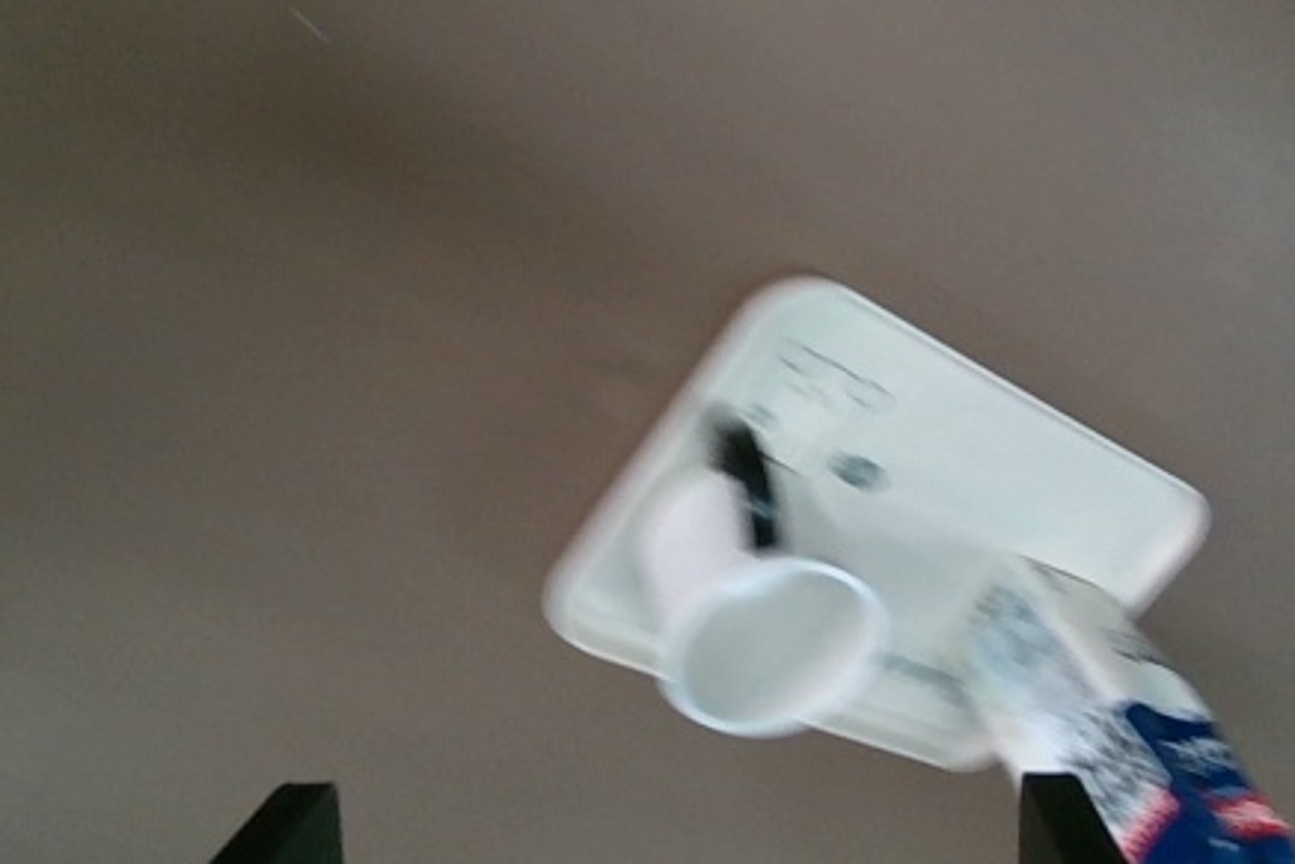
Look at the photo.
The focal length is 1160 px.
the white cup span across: 3.2 inches
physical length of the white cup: 4.6 inches
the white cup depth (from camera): 19.6 inches
